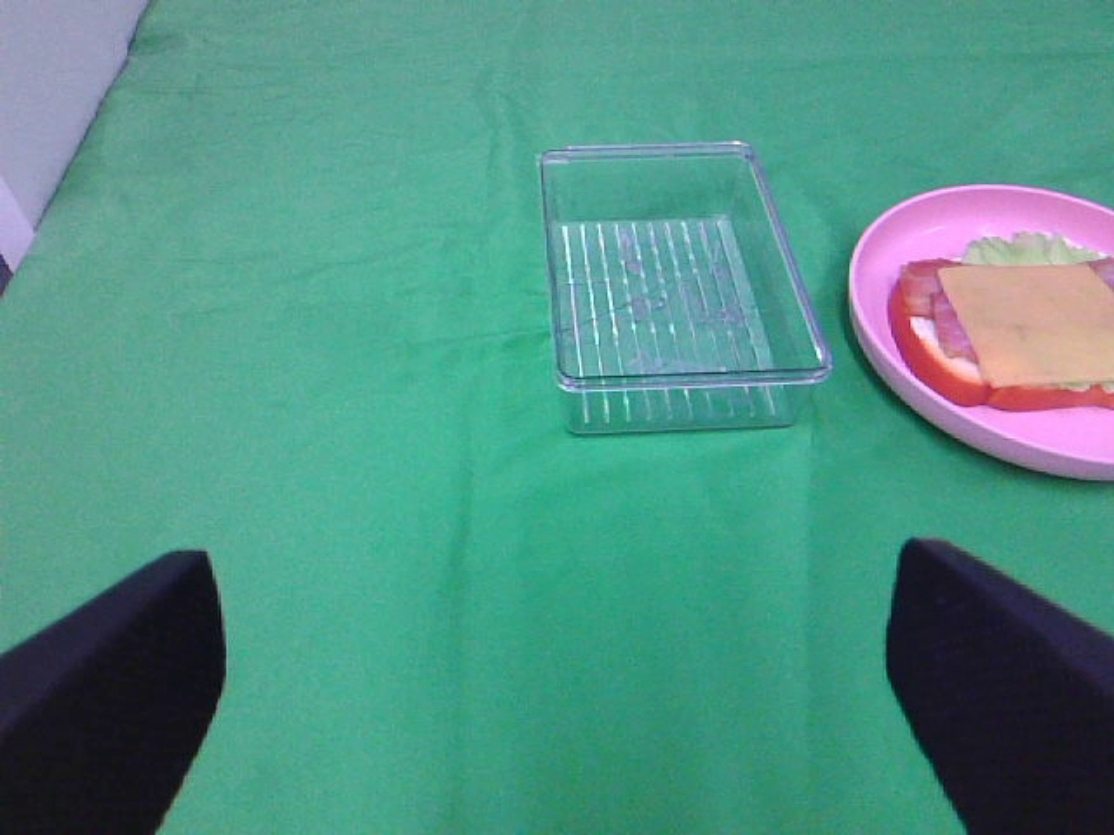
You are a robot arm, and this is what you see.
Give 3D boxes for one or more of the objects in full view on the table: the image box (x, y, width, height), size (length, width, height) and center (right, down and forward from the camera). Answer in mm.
- clear plastic container: [540, 143, 290, 290], [187, 131, 48], [63, -76, 482] mm

